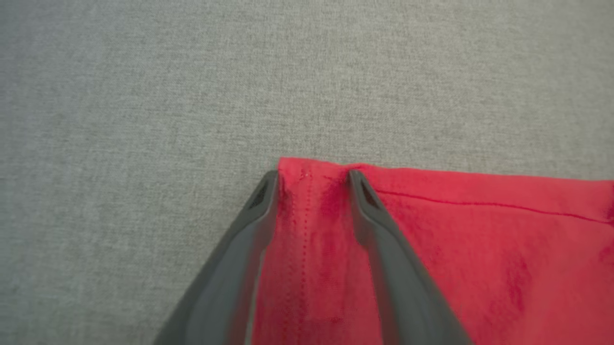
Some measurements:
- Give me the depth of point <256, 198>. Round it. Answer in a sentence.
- Looking through the camera, point <256, 198> is about 9 cm away.
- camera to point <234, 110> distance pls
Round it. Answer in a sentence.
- The picture puts point <234, 110> at a depth of 12 cm.
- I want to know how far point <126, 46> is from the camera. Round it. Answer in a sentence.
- The depth of point <126, 46> is 13 cm.
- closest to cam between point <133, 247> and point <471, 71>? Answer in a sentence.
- Looking at point <133, 247> and point <471, 71>, the camera sits closer to point <133, 247>.
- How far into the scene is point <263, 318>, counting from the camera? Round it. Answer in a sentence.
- Point <263, 318> is at a depth of 9 cm.
